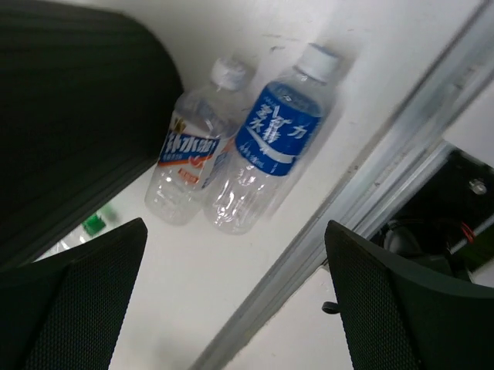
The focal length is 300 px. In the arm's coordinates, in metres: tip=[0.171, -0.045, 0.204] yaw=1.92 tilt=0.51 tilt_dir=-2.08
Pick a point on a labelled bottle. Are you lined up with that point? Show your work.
Labelled bottle: at (289, 111)
Where the gripper would land: (295, 136)
Gap right in the picture: about -0.007 m
Gap up in the picture: about 0.023 m
Picture right, in the arm's axes = (cos(yaw), sin(yaw)) = (cos(1.92), sin(1.92)) = (-0.342, 0.940)
Picture up, in the arm's axes = (-sin(yaw), cos(yaw)) = (-0.940, -0.342)
Move = gap right * picture right + gap up * picture up = -0.007 * (-0.342, 0.940) + 0.023 * (-0.940, -0.342) = (-0.019, -0.014) m
New position = tip + move = (0.171, -0.045) + (-0.019, -0.014) = (0.152, -0.059) m
Distance to move = sqrt((-0.019)^2 + (-0.014)^2) = 0.024 m
Lined up (within 0.02 m)? 0.024 >= 0.02, so no
